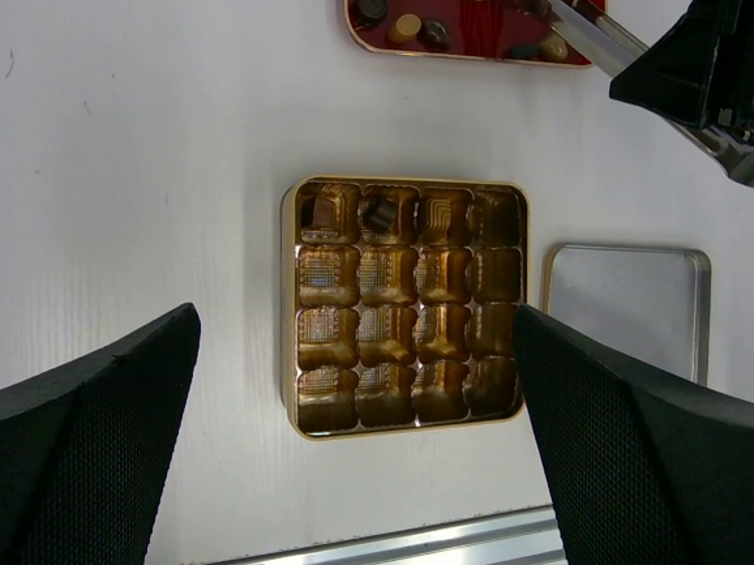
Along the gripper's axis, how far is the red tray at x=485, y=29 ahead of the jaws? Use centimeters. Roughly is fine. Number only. 34
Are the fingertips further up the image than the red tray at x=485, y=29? no
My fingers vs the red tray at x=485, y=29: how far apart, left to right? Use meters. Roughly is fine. right by 0.11
